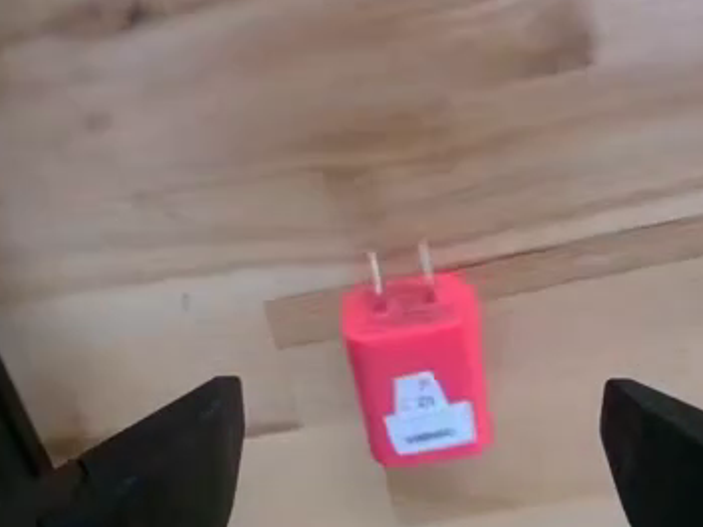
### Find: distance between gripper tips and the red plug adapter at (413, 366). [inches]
Distance is 1.7 inches.

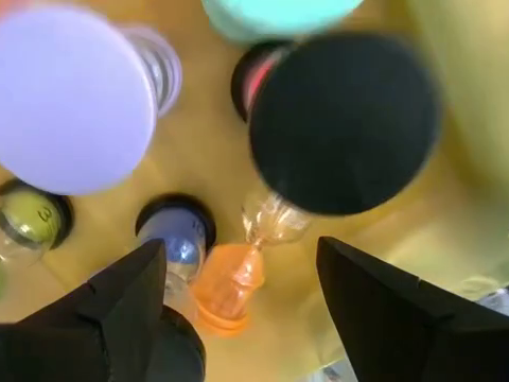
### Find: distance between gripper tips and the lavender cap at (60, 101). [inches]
Distance is 2.7 inches.

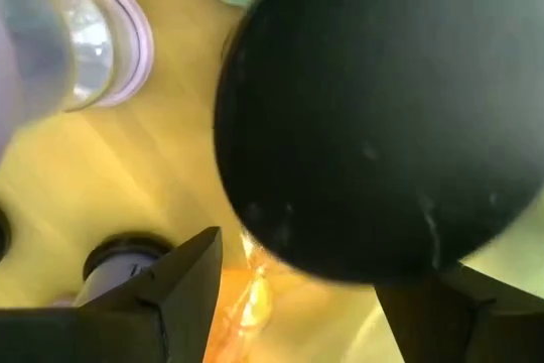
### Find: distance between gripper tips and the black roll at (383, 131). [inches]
Distance is 2.7 inches.

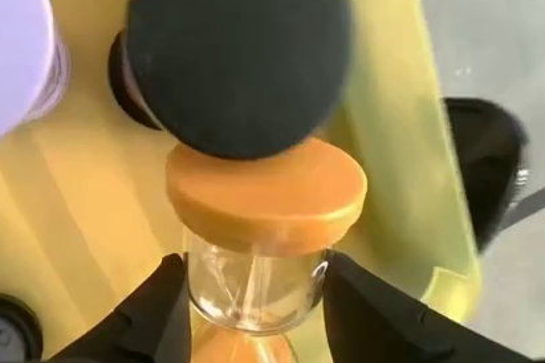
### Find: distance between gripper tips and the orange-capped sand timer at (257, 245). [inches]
Distance is 1.4 inches.

